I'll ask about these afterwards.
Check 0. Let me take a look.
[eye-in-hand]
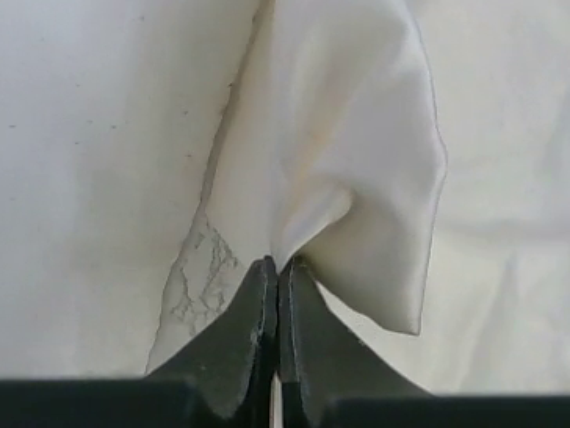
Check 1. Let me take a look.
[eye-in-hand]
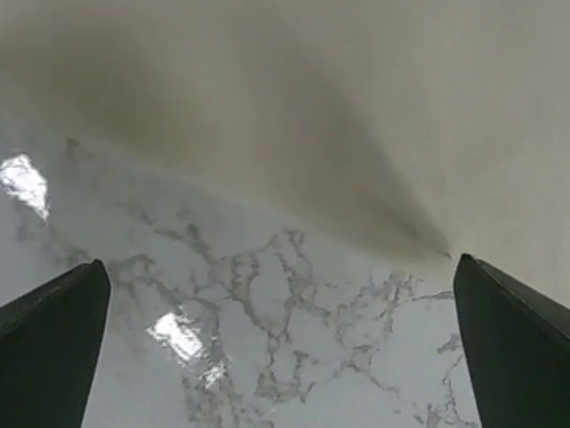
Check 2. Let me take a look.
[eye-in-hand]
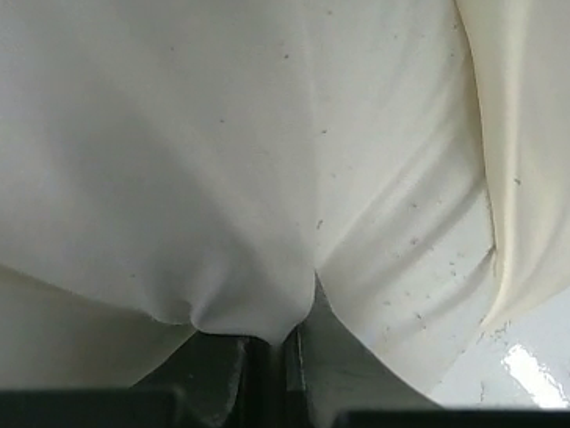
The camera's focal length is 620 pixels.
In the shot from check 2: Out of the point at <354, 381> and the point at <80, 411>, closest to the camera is the point at <80, 411>.
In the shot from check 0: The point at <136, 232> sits 32 centimetres from the camera.
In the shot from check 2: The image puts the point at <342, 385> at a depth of 8 centimetres.
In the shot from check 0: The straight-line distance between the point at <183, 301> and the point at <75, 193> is 8 centimetres.
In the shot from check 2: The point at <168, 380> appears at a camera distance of 8 centimetres.
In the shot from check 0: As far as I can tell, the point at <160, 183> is 33 centimetres from the camera.
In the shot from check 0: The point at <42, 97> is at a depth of 31 centimetres.
